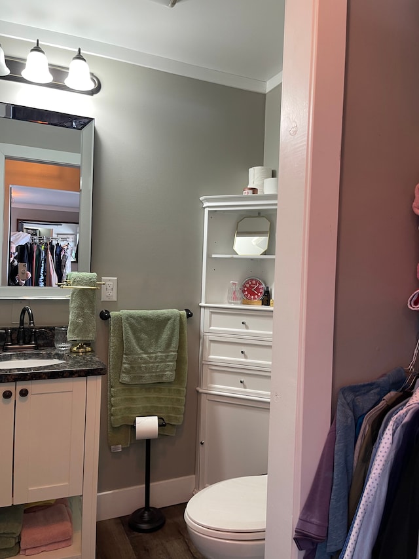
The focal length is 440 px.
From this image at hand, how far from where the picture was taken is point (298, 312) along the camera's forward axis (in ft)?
3.49

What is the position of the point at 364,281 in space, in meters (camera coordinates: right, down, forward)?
(0.41, 0.01, 1.15)

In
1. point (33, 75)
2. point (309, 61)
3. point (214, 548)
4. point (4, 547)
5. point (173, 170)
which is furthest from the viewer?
point (173, 170)

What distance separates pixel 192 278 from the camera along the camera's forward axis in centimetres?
261

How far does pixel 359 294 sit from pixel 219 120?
1.84 meters

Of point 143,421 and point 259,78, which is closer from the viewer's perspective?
point 143,421

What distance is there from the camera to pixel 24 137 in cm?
224

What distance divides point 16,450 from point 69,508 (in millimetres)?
533

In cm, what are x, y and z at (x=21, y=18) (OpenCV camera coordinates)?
(-91, -126, 214)

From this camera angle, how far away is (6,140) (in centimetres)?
221

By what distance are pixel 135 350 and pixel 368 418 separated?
1491 millimetres

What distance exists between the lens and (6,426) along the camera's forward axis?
1.73 meters

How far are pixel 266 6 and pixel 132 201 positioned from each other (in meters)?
1.15

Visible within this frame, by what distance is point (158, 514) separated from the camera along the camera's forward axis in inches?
93.9

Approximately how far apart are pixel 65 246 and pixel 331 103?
1641 millimetres

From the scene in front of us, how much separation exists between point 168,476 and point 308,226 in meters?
2.03

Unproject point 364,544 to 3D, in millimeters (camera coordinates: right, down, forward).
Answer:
(333, 570, 951)

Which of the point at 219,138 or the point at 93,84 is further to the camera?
the point at 219,138

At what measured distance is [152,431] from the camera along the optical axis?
2.28 meters

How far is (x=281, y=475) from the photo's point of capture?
1102 millimetres

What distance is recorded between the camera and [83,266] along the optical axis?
2334 mm

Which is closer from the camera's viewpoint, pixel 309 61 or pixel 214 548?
pixel 309 61

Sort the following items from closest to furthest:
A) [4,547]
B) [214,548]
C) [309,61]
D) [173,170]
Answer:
[309,61], [214,548], [4,547], [173,170]
